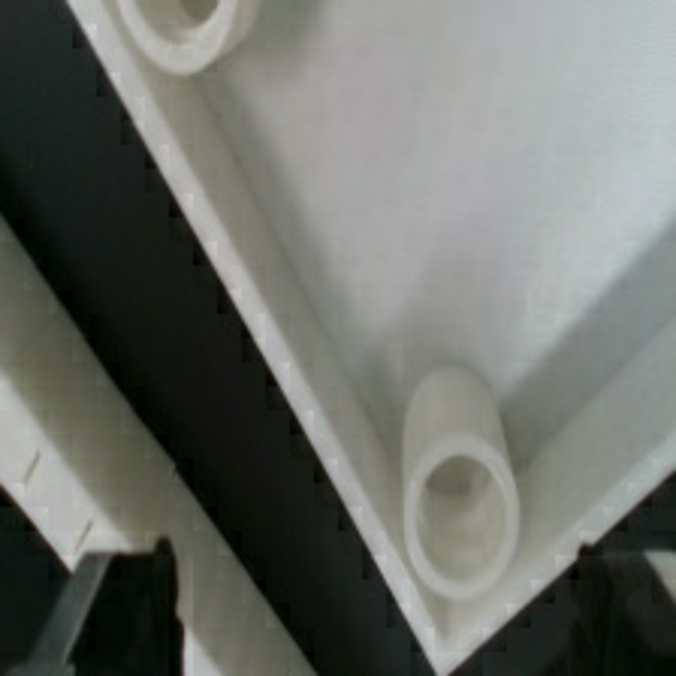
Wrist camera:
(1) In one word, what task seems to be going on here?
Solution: Assembly
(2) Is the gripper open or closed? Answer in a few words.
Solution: It is open.
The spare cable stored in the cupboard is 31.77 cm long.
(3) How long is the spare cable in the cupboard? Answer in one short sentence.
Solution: The spare cable is 31.77 cm long.
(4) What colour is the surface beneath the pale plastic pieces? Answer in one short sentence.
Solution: The surface is black.
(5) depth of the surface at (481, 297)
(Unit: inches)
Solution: The camera is separated from the surface at (481, 297) by 5.8 in.
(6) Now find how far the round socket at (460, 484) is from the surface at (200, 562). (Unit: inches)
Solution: Straight-line distance, the surface at (200, 562) to the round socket at (460, 484): 3.6 in.
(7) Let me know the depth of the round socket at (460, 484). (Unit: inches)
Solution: The round socket at (460, 484) appears at a camera distance of 6.5 in.
